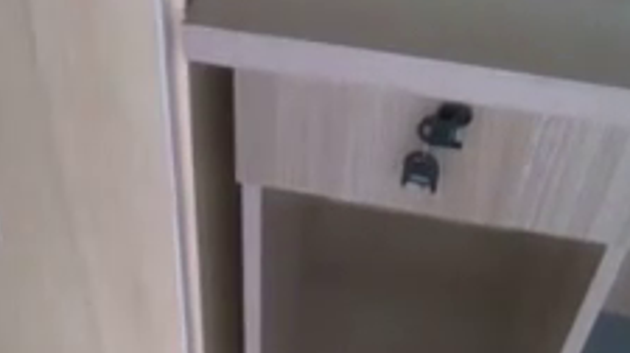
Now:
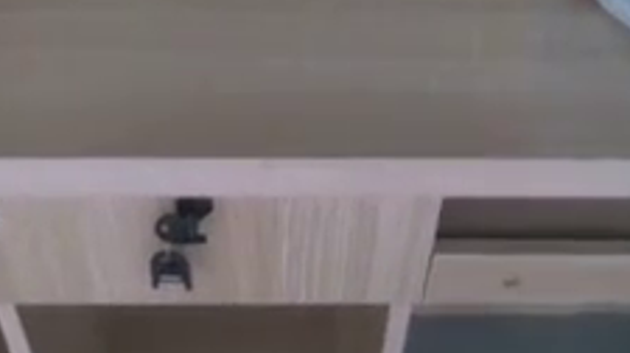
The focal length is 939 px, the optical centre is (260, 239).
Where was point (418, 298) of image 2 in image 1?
out of view
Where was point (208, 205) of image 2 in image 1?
[468, 115]
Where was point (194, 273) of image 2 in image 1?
[441, 178]
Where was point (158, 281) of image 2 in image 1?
[406, 180]
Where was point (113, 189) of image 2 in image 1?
[390, 81]
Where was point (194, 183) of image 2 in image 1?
[465, 88]
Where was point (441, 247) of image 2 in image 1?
out of view
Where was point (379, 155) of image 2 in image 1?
out of view
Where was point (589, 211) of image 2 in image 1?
out of view
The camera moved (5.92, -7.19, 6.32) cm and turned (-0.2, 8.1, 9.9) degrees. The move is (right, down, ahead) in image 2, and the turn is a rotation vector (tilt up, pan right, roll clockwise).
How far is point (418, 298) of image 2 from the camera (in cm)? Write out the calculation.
Match in image 1: out of view, so can't triangulate
Estimated depth ≈ 59.9 cm
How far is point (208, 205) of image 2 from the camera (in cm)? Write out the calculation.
Match in image 1: (468, 115)
Lens distortion: small
Without the rotation = (468, 115) rotated by (0.2, -8.1, -9.9) degrees = (309, 92)
Parallax in y = 92 - 205 = -113 px
Pixels from centre = 92 - 239 = -147 px
Depth = (focal length × move down - pixels from centre × move ahead) / parallax = (939 × (-7.19) - (-147) × 6.32) / (-113) = (-6751.41 - (-929.04)) / (-113) = -5822.37 / (-113) = 51.5 cm
